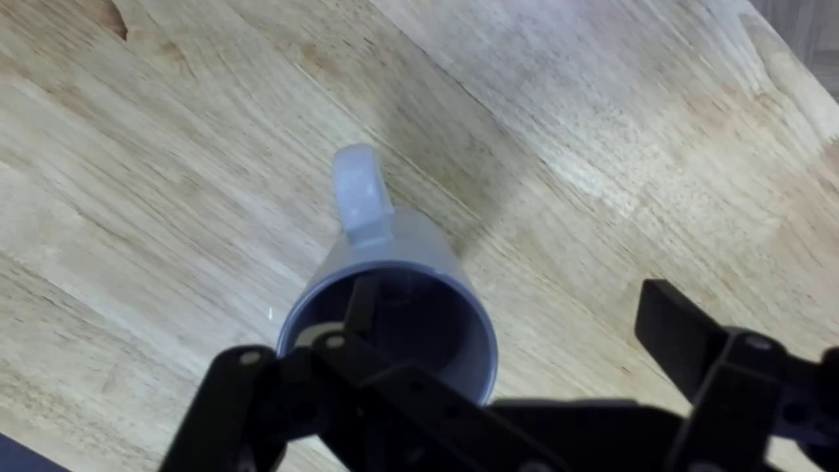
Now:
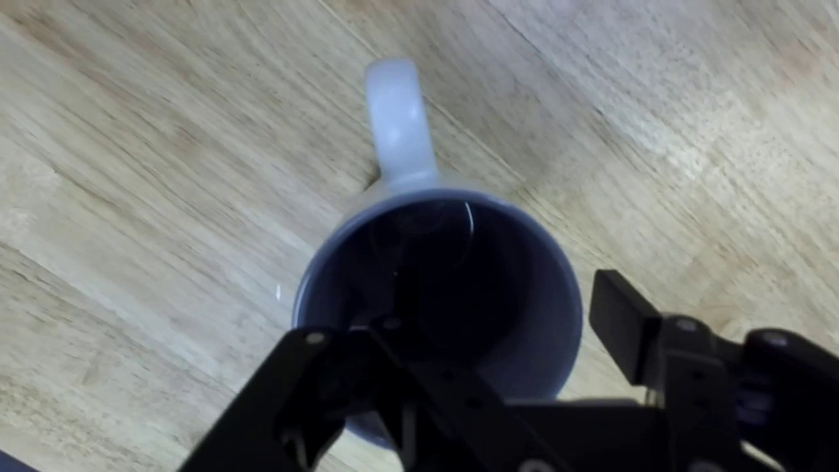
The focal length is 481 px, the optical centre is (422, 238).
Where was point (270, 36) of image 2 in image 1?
[261, 101]
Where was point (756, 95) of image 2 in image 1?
[677, 147]
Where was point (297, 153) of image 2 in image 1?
[286, 197]
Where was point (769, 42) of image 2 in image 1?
[687, 104]
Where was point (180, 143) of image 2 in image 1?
[185, 189]
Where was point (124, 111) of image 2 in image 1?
[138, 163]
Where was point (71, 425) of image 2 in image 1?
[91, 428]
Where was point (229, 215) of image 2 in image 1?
[228, 249]
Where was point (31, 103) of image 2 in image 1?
[58, 157]
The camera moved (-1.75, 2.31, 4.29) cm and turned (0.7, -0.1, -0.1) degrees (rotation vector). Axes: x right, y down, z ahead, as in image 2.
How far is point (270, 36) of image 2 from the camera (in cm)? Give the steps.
Same point in image 1: (261, 101)
Lens distortion: small
Without the rotation = (261, 101) rotated by (-0.7, 0.1, 0.1) degrees = (263, 107)
Disparity in y = 107 - 36 = 71 px
Pixels from centre = 107 - 238 = -131 px
Depth = (focal length × move down - pixels from centre × move ahead) / disparity = (481 × 2.31 - (-131) × 4.29) / 71 = (1111.11 - (-561.99)) / 71 = 1673.1 / 71 = 23.6 cm
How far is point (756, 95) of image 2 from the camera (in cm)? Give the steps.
Same point in image 1: (677, 147)
Lens distortion: small
Without the rotation = (677, 147) rotated by (-0.7, 0.1, 0.1) degrees = (678, 153)
Disparity in x = 678 - 756 = -78 px
Pixels from centre = 678 - 422 = 256 px
Depth = (focal length × move right - pixels from centre × move ahead) / disparity = (481 × (-1.75) - 256 × 4.29) / (-78) = (-841.75 - 1098.24) / (-78) = -1939.99 / (-78) = 24.9 cm
